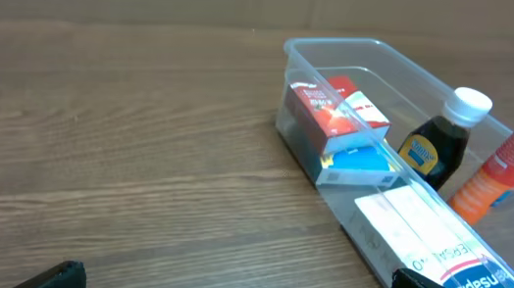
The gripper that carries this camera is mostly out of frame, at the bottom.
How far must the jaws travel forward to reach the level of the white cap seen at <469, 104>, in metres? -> Roughly 0.176 m
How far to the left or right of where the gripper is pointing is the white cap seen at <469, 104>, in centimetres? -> 18.5 cm right
